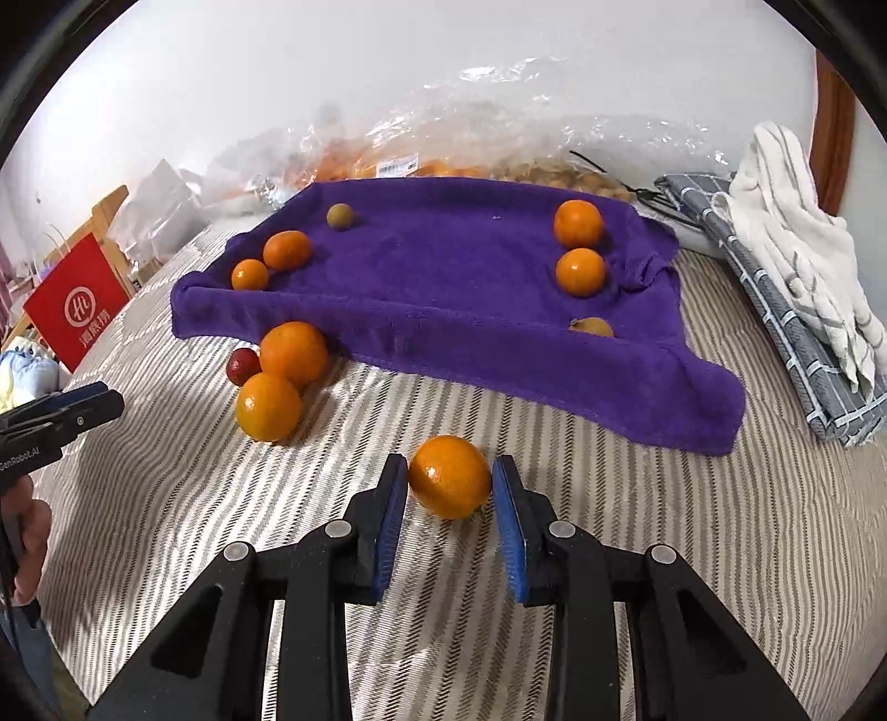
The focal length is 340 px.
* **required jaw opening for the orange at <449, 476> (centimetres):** 3
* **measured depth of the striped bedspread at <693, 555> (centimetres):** 11
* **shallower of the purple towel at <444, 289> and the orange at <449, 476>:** orange
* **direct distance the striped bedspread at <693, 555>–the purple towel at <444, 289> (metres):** 0.21
